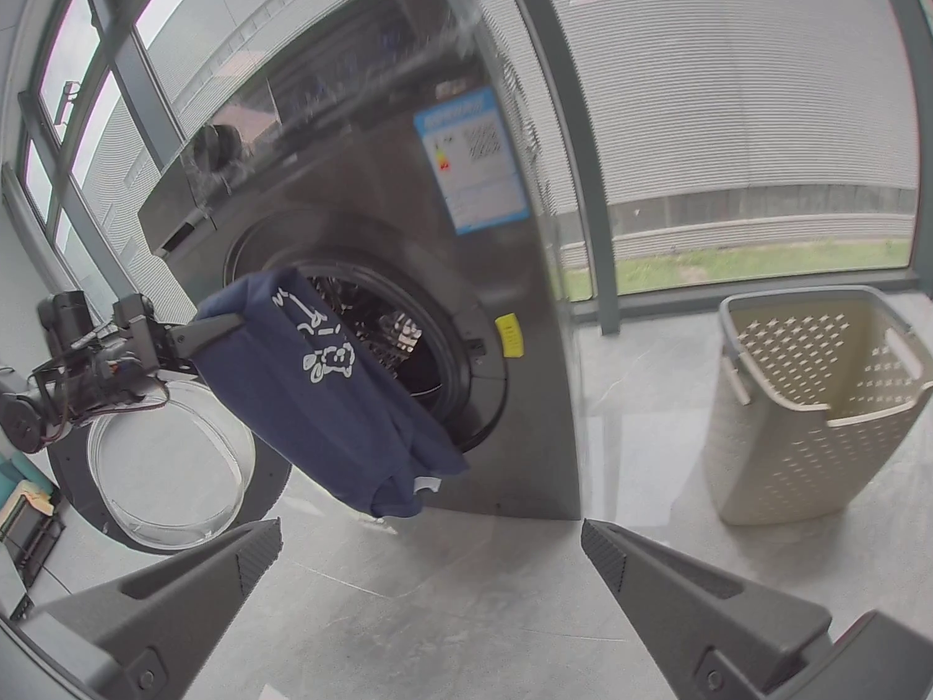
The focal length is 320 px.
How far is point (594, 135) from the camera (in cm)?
63.5
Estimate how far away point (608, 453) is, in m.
0.665
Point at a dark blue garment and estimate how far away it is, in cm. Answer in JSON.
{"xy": [292, 373], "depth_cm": 28.9}
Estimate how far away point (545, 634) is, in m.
0.433
